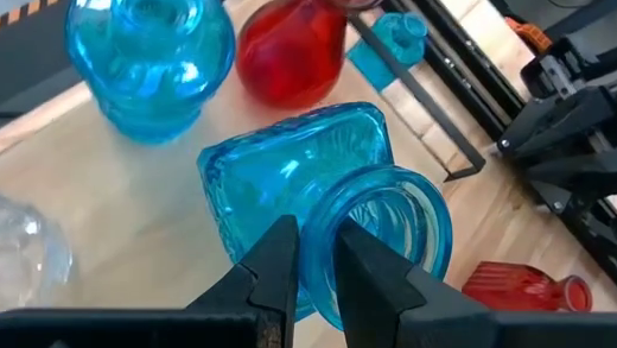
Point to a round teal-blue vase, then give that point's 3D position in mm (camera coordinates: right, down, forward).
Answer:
[150,46], at (-61, -49, 143)

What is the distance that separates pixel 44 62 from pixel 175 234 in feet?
3.890

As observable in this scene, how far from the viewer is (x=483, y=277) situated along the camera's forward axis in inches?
17.84

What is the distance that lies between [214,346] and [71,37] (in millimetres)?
157

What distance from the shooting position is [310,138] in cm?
12.4

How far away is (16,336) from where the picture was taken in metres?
0.033

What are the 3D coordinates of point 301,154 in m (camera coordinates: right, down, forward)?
(-0.002, -0.006, 0.123)

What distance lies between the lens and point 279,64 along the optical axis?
0.710ft

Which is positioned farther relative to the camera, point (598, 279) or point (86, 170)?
point (598, 279)

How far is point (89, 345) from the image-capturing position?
3.4cm

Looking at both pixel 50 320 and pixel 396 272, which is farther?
pixel 396 272

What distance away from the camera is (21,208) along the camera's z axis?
0.499 feet

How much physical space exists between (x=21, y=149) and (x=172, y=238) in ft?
0.305

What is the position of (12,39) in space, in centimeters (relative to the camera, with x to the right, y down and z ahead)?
(-88.2, -39.9, 107.1)

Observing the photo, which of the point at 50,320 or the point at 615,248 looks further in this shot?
the point at 615,248

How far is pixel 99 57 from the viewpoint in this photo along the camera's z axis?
0.477 ft

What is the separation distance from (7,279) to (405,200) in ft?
0.493

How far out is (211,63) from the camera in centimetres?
15.8
